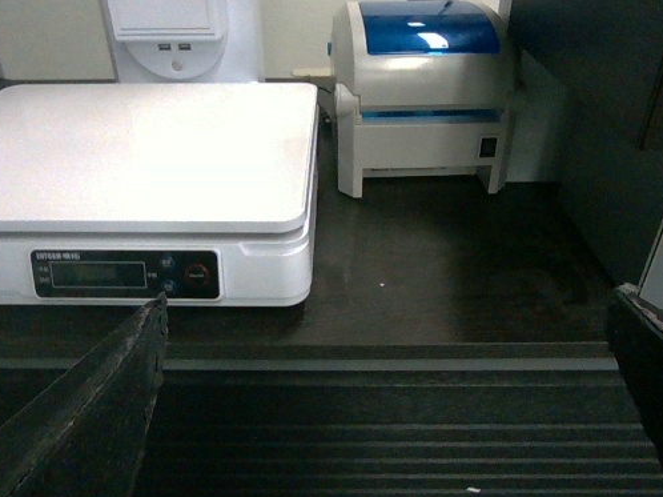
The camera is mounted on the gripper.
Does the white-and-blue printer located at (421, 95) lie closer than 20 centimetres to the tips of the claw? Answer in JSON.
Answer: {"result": false}
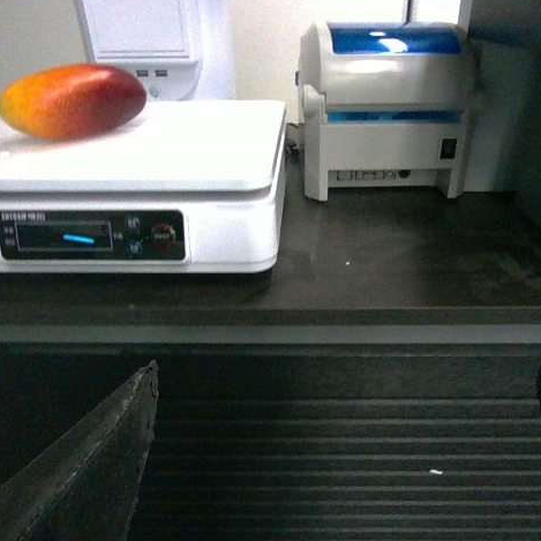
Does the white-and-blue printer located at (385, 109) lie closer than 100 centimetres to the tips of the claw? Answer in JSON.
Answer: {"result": true}
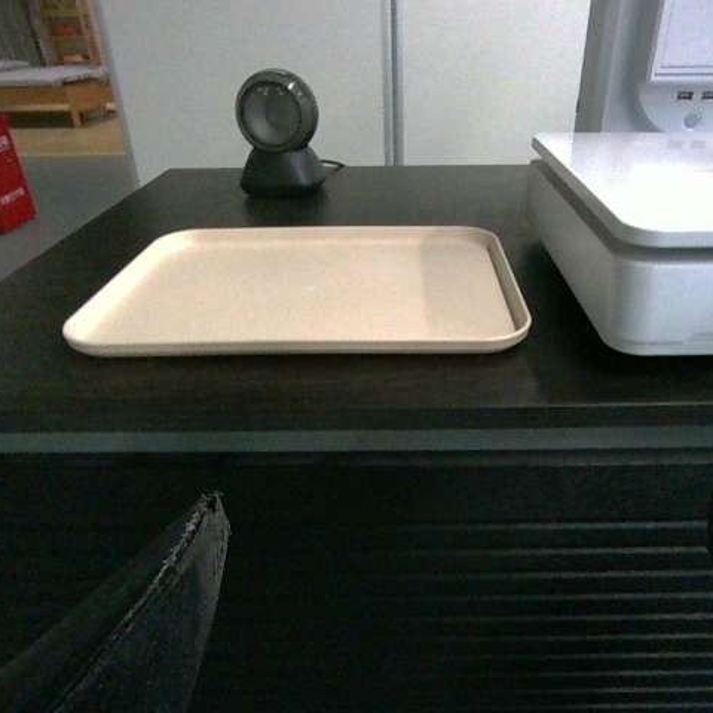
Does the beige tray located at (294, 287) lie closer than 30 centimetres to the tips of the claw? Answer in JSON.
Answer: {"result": false}
